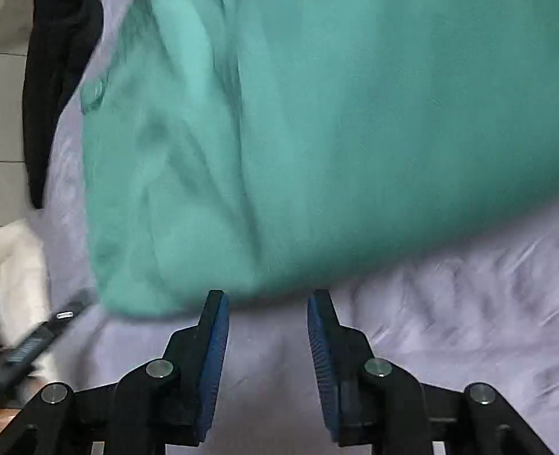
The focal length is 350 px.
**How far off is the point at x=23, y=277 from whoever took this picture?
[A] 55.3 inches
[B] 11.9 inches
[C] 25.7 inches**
C

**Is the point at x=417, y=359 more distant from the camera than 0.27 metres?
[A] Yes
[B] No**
B

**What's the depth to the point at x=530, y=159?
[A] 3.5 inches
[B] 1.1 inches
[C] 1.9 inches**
A

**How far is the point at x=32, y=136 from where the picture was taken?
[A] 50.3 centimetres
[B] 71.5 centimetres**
A

